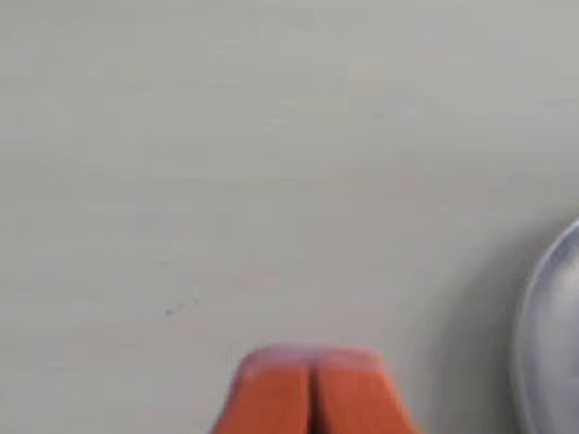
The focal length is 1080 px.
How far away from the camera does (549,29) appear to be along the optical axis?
545 mm

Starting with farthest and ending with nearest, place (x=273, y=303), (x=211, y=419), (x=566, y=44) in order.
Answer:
1. (x=566, y=44)
2. (x=273, y=303)
3. (x=211, y=419)

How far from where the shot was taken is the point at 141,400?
33.7 cm

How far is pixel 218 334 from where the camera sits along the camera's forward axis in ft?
1.186

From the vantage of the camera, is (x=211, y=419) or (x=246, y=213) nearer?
(x=211, y=419)

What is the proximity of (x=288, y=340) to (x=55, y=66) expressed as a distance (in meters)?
0.197

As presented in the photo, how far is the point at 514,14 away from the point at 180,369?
0.299 meters

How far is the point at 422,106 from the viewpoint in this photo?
48.0 cm

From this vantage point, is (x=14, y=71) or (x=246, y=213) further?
(x=14, y=71)

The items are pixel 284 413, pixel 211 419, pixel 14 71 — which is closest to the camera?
pixel 284 413

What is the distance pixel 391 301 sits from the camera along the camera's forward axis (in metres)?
0.379

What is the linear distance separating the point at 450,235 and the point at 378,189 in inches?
1.48

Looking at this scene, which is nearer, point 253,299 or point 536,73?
point 253,299

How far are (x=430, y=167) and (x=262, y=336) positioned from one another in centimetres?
12.2

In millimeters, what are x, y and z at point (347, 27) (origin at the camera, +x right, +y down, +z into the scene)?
(29, -95, 533)

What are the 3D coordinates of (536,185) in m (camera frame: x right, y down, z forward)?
(0.101, -0.013, 0.439)

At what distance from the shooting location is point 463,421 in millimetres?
338

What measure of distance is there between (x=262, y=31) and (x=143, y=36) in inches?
2.26

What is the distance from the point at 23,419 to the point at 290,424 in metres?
0.244

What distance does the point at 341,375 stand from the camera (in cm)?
11.3

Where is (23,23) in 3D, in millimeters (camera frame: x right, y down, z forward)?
(-128, -93, 517)

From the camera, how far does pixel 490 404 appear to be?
1.130ft

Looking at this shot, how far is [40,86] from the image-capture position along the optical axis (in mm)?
473
